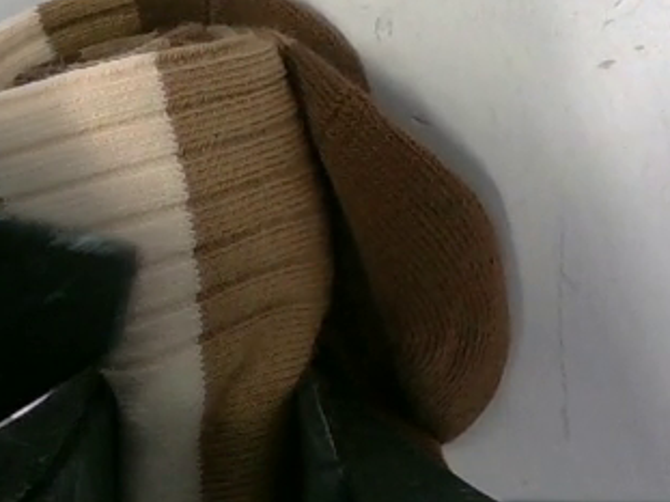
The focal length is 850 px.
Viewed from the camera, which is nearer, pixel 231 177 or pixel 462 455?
pixel 231 177

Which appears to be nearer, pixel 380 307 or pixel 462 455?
pixel 380 307

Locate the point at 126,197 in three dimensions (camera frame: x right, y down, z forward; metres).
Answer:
(-0.026, -0.007, 0.103)

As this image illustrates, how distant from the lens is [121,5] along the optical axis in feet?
0.410

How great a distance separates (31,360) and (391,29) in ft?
0.220

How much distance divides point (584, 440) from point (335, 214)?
0.053 metres

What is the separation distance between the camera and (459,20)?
0.369 ft

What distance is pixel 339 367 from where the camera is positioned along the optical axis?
127 mm

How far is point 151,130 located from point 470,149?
0.148 ft

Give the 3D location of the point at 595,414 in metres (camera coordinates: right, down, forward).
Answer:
(0.038, 0.024, 0.130)

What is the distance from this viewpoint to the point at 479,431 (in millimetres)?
145

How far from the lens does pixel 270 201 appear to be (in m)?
0.110

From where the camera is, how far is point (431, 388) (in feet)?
0.398

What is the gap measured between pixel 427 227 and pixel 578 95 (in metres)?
0.025

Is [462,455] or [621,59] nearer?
[621,59]

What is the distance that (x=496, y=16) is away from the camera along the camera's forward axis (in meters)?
0.109

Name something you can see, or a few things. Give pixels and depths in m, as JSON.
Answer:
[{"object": "brown-and-cream striped sock", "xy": [210, 315], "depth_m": 0.109}]

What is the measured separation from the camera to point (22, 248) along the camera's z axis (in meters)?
0.081
